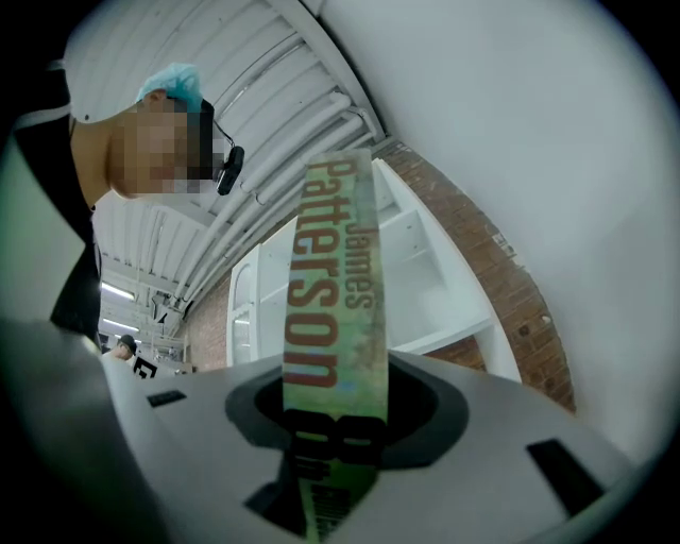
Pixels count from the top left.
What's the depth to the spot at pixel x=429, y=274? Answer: I'd say 0.539 m.
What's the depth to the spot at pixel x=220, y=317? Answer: I'd say 1.474 m.
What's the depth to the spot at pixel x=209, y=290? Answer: I'd say 1.923 m.
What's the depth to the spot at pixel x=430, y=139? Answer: I'd say 0.624 m.
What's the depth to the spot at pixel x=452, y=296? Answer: I'd say 0.461 m.
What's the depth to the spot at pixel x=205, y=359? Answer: I'd say 1.441 m.
